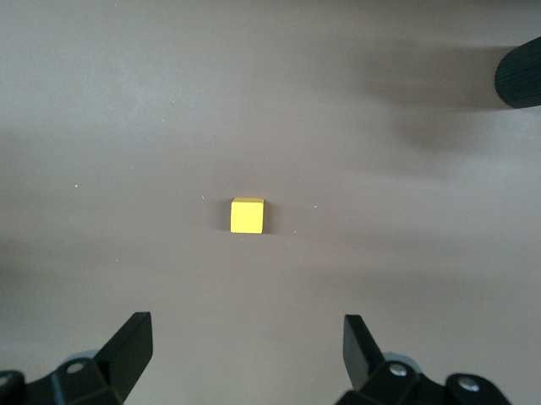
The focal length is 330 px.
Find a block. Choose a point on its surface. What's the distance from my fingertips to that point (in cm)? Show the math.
Where the fingertips would meet: pixel (251, 322), depth ≈ 16.4 cm
Block: pixel (247, 216), depth ≈ 50.4 cm
Forward = object depth − fingertip depth = 50.4 − 16.4 = 34.0 cm
Right of the fingertips ≈ -2.8 cm
Down from the fingertips ≈ -4.0 cm
Distance = √(forward² + right² + down²) = √(34.0² + (-2.8)² + (-4.0)²) = 34.3 cm
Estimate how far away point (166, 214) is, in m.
0.566
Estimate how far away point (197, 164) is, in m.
0.550
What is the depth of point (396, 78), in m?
0.519
